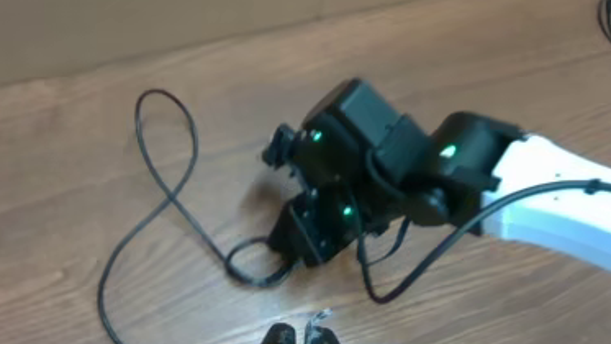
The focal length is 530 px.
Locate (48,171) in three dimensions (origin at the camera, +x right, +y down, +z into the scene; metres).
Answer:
(-0.296, -0.001, 0.614)

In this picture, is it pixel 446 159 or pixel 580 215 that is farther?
pixel 446 159

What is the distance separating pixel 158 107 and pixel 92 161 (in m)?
0.105

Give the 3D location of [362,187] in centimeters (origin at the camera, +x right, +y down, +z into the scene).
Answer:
(4.9, 1.3, 45.7)

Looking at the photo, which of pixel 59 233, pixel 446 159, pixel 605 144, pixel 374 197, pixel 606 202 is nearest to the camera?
pixel 606 202

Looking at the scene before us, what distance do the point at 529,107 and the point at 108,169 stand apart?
564mm

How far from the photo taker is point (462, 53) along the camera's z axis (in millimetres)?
772

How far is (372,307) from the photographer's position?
58.6 centimetres

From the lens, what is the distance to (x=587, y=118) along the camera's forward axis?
74.4 cm

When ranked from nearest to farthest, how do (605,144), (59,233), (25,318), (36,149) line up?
(25,318), (59,233), (36,149), (605,144)

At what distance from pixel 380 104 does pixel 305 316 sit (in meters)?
0.259

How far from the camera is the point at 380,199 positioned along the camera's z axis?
45.2 centimetres

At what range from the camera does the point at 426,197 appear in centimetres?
40.3

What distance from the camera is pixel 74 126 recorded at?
643 millimetres

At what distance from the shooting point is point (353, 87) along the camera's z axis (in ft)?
1.409

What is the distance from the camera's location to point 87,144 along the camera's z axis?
63.5 cm

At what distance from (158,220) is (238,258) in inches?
3.96

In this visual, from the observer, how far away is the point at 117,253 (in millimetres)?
580

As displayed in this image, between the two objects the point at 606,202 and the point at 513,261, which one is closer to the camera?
the point at 606,202

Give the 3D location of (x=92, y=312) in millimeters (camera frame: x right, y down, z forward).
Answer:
(-219, 144, 549)

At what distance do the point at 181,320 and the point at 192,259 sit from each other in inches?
2.59

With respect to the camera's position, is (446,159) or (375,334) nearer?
(446,159)

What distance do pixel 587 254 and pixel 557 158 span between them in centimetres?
6.7
